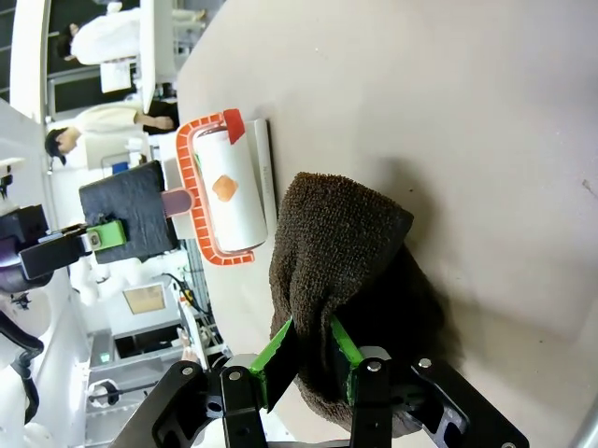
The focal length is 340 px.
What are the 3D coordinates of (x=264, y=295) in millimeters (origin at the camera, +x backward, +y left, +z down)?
(-402, 41, 77)

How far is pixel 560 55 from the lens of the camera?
80 mm

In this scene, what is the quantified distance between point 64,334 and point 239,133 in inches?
194.24

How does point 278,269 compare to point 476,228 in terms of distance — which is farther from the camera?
point 278,269

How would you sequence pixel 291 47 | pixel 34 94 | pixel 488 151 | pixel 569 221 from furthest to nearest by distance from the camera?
pixel 34 94
pixel 291 47
pixel 488 151
pixel 569 221

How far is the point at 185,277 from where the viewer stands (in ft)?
6.634

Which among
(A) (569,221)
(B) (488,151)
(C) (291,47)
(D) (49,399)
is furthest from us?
(D) (49,399)

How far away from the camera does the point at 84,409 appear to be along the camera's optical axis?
3466 mm

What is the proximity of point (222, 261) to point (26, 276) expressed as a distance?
7.83 inches

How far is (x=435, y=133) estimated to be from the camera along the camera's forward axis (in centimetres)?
14.1

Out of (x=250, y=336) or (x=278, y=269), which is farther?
(x=250, y=336)

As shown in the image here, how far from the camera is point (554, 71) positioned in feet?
0.275

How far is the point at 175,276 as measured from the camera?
1.997m

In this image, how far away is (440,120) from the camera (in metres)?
0.137

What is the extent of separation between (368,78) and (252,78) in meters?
0.173

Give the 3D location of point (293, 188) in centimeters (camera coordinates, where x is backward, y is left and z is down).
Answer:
(-15.0, 0.2, -1.9)

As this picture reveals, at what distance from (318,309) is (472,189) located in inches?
3.18

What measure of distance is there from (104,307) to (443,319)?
5653 millimetres

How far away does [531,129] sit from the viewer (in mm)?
99

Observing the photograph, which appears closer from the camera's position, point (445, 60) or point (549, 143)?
point (549, 143)

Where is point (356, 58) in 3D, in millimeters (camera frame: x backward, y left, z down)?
(-176, -32, -98)

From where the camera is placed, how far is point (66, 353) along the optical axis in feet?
11.874

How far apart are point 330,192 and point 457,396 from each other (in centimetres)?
8.6
